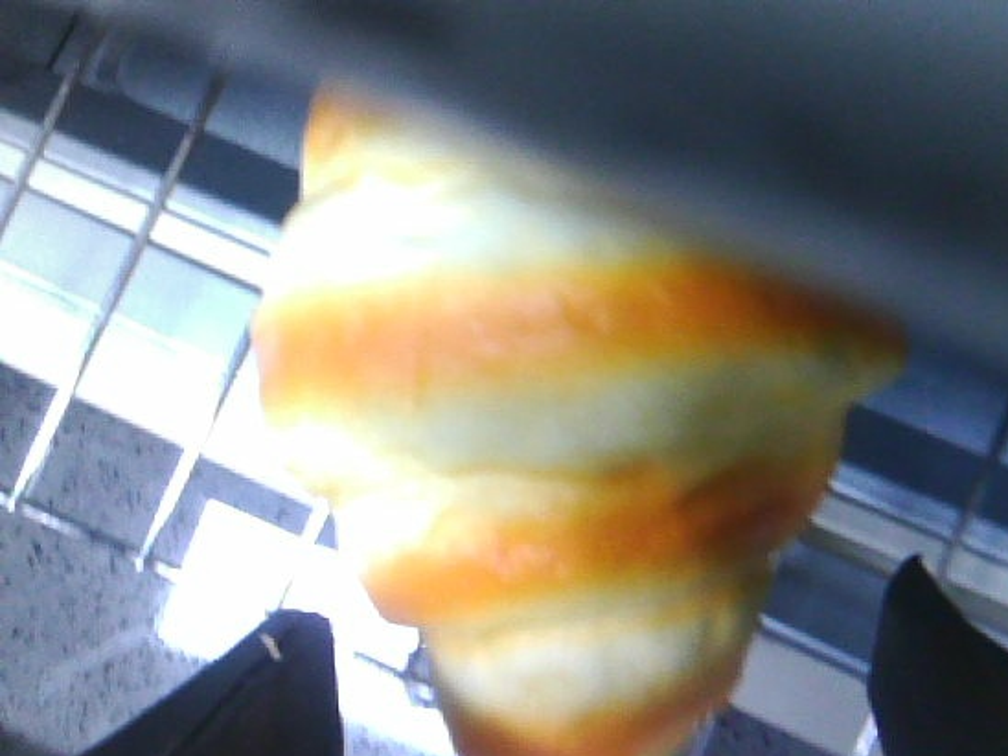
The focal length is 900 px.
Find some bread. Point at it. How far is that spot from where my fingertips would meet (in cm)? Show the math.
Where the fingertips would meet: at (605, 668), depth: about 11.7 cm
Bread: at (561, 418), depth: about 9.9 cm
Ahead = object depth - fingertip depth = 9.9 - 11.7 = -1.8 cm
Right of the fingertips: about -0.5 cm
Down from the fingertips: about -3.2 cm
Total distance = sqrt(ahead^2 + right^2 + down^2) = sqrt((-1.8)^2 + (-0.5)^2 + (-3.2)^2) = 3.7 cm
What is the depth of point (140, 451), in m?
0.220
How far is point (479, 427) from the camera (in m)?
0.101
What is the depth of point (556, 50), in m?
0.100
